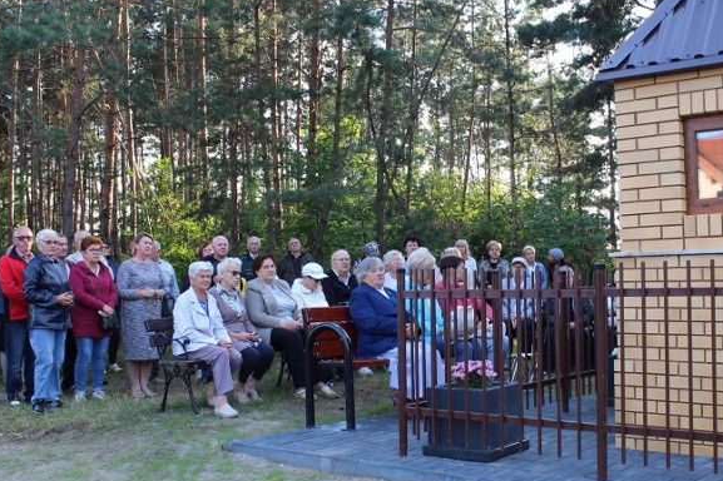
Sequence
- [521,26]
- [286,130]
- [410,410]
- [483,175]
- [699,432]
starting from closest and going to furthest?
1. [699,432]
2. [410,410]
3. [521,26]
4. [286,130]
5. [483,175]

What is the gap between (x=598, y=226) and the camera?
21.2m

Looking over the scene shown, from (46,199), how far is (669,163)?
105 feet

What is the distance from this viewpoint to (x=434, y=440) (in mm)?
5976

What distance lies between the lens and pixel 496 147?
131ft

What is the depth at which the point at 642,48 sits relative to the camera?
6.17m

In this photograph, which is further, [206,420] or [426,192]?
[426,192]

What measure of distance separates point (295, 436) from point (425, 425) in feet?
3.43

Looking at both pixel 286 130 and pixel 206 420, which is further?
pixel 286 130

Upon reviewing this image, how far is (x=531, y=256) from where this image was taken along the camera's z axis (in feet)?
43.6

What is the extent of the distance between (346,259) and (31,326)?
12.7 ft

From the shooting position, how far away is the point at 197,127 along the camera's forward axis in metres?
18.5

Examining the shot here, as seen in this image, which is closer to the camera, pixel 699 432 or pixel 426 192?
pixel 699 432

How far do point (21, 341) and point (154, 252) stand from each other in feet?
5.62

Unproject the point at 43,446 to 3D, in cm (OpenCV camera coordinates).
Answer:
(-263, 170, 708)

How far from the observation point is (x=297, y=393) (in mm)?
9098

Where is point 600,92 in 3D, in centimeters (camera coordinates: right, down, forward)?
(540, -335, 1930)

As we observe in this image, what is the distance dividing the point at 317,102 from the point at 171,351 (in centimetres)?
1113

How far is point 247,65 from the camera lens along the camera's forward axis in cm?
2099

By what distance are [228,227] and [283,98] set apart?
393 cm

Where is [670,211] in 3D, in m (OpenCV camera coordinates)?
(2.16, -0.21, 5.97)

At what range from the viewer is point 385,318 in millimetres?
8261

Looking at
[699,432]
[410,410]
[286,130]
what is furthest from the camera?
[286,130]
